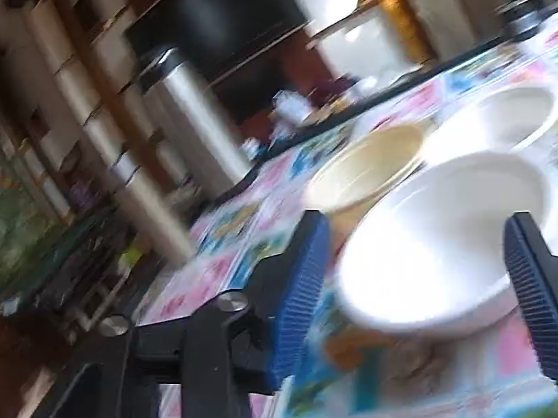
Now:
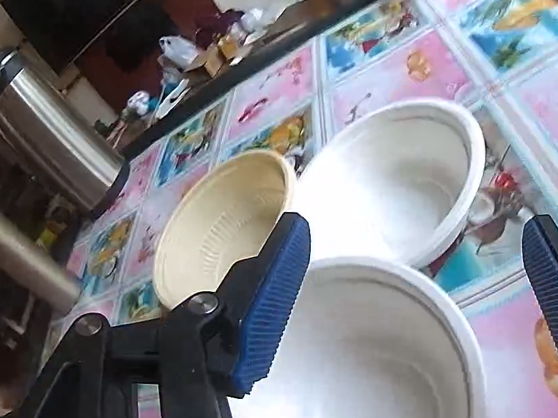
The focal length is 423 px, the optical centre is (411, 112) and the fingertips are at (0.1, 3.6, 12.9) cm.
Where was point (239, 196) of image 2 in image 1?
[377, 160]
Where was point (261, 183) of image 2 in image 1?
[400, 148]
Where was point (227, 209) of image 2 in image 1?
[367, 170]
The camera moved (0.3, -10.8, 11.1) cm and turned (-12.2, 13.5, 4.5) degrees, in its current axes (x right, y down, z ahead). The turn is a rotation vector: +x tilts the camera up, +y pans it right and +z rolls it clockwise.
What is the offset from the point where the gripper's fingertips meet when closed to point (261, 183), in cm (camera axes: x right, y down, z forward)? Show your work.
In image 1: (400, 148)
Lens distortion: small
With the camera's turn undone = (400, 148) rotated by (12.2, -13.5, -4.5) degrees = (297, 62)
Disparity in y = 62 - 183 = -121 px
Pixels from centre = 62 - 112 = -50 px
Depth = (focal length * move down - pixels from centre * move ahead) / disparity = (423 * (-10.8) - (-50) * 11.1) / (-121) = (-4568.4 - (-555)) / (-121) = -4013.4 / (-121) = 33.2 cm
Right of the camera: about -12.5 cm
Down from the camera: about 5.9 cm
Offset = (right, down, depth) - fingertips = (-12.5, 5.9, 33.2) - (0.1, 3.6, 12.9) = (-12.6, 2.3, 20.3) cm
Would closing now pinch that exact spot? no
